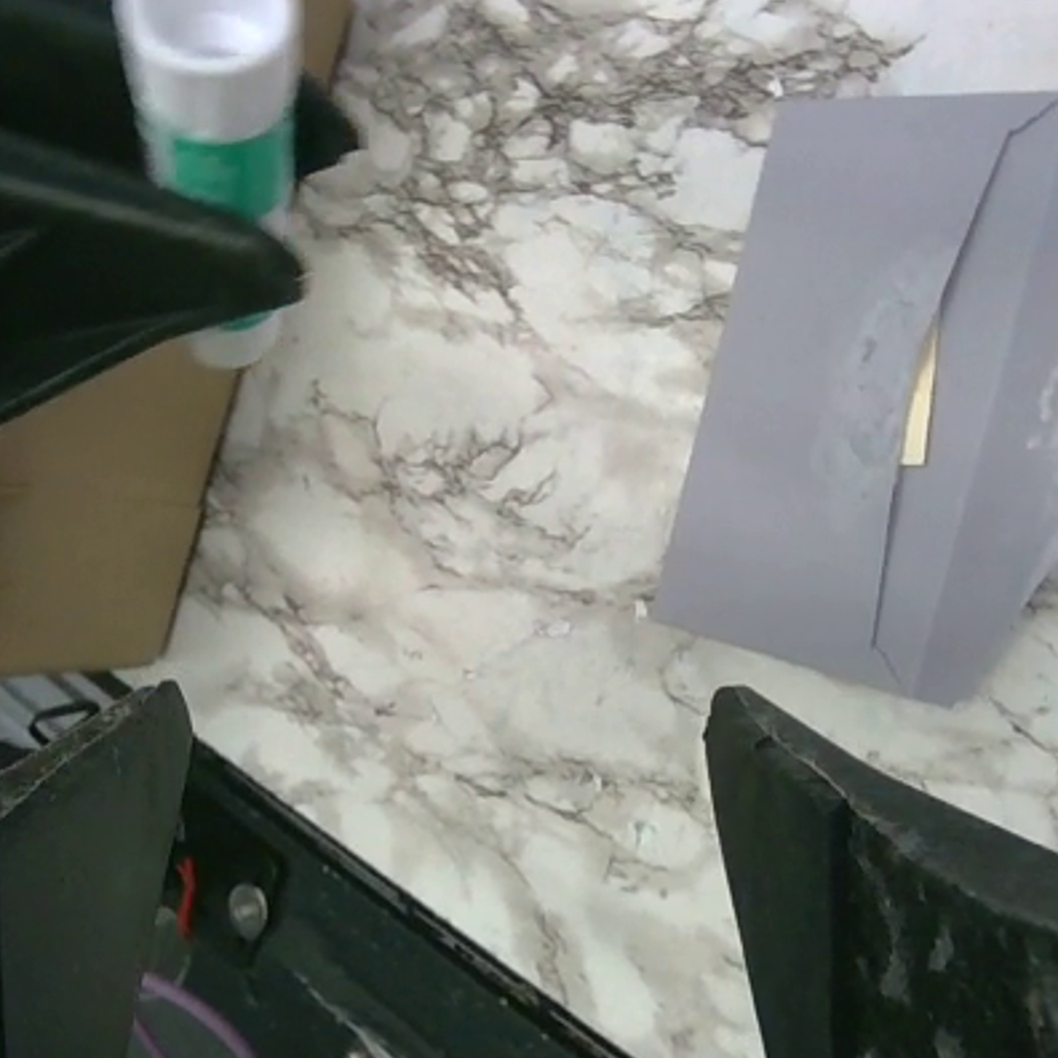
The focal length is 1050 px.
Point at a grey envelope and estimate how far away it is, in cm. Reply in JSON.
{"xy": [976, 212], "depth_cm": 37.9}
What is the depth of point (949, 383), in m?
0.380
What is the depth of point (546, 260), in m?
0.494
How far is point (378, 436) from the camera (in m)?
0.551
